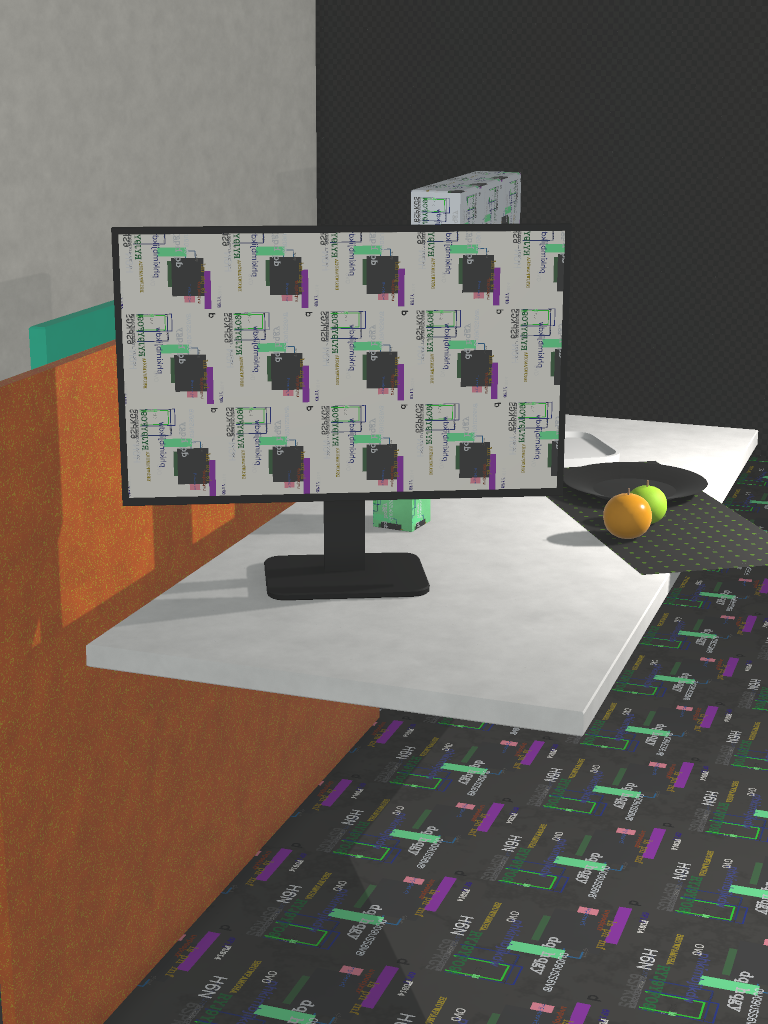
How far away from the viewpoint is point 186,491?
2.304 metres

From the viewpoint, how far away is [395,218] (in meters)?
6.339

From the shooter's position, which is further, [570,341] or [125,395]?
[570,341]

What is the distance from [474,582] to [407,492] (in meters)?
0.155

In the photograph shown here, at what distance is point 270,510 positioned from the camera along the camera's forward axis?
9.776 ft

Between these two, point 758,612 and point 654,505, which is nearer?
point 654,505

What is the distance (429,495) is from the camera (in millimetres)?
2340

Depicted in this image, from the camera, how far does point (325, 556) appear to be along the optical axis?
7.742 ft

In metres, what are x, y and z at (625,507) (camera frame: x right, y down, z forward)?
(0.355, -0.007, 2.516)

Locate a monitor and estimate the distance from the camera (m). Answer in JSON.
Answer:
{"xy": [341, 376], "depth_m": 2.281}

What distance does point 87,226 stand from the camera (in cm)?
542.4

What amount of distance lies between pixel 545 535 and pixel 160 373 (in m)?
0.656

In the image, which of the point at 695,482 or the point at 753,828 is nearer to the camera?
the point at 695,482

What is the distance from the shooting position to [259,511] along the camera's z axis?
115.50 inches

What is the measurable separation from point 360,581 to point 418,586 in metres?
0.081

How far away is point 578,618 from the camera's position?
221.5 centimetres

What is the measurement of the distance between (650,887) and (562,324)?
1.143 meters

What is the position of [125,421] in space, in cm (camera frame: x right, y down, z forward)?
(-34.3, -12.0, 227.0)
